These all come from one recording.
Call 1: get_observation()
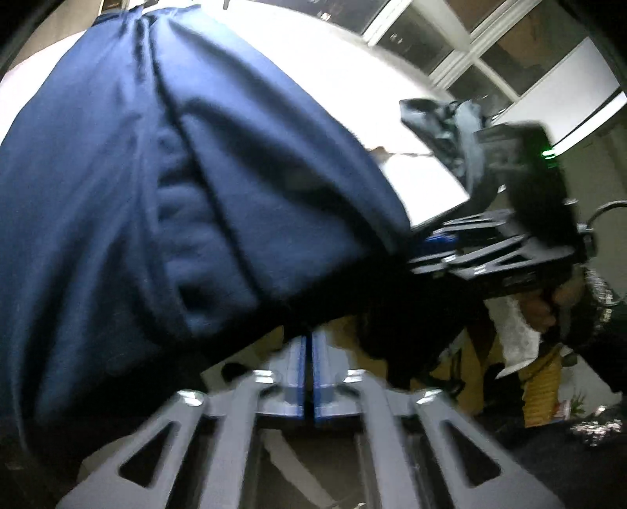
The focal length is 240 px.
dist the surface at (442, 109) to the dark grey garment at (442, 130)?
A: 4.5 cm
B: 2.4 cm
A
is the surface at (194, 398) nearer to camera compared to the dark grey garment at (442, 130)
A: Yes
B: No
A
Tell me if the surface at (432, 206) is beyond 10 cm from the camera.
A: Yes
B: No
A
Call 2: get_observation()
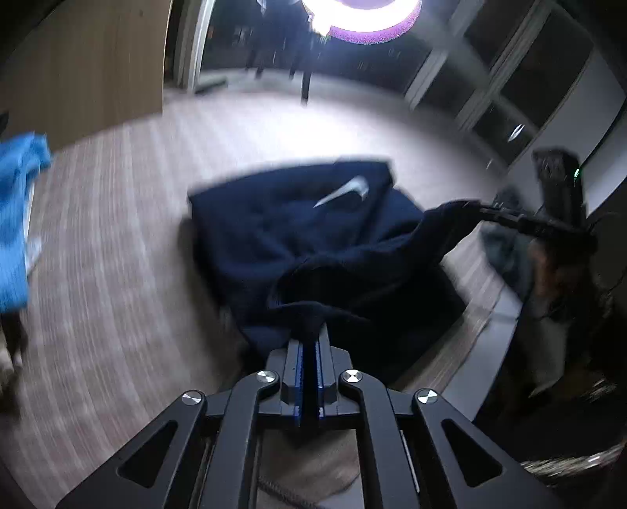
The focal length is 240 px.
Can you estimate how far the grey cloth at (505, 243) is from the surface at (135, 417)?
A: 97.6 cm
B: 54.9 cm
B
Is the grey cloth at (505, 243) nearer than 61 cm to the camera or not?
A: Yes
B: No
A
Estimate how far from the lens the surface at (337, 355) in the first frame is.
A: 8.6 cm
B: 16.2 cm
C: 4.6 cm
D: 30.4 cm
A
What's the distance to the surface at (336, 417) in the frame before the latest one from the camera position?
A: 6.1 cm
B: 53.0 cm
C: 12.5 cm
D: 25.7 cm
A
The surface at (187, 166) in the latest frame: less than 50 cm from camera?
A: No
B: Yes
B
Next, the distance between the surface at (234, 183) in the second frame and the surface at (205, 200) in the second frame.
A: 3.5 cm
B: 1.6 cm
A
